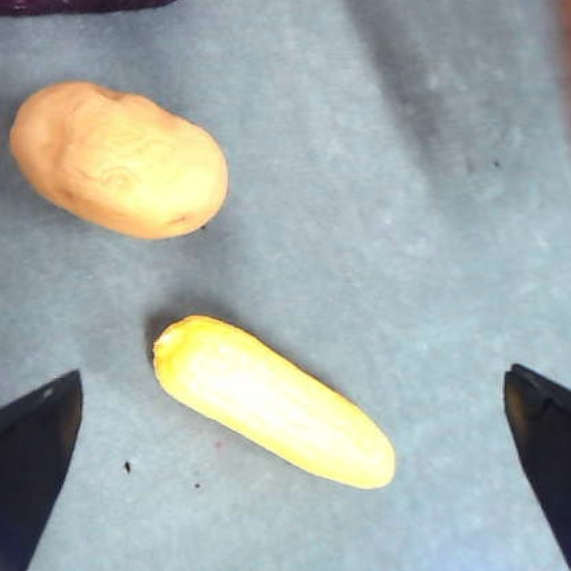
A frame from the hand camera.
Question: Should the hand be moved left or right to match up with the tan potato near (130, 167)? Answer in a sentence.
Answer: Relative to the end effector, the tan potato near (130, 167) falls on the left.

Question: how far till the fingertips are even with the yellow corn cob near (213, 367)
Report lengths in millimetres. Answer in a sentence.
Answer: The approach depth from the fingertips to the yellow corn cob near (213, 367) is about 126mm.

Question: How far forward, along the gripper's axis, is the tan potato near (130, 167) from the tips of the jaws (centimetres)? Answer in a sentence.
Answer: Measured along the approach axis, the fingertips are short of the tan potato near (130, 167) by 14.5cm.

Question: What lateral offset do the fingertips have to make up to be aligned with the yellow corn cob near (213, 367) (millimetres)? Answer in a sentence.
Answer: The arm's lateral step to align the jaws with the yellow corn cob near (213, 367) is 36mm to the left.

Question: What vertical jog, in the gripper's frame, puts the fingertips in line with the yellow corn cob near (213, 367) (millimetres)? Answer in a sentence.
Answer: The gripper's vertical error to the yellow corn cob near (213, 367), expressed in its own frame, is 68mm down.

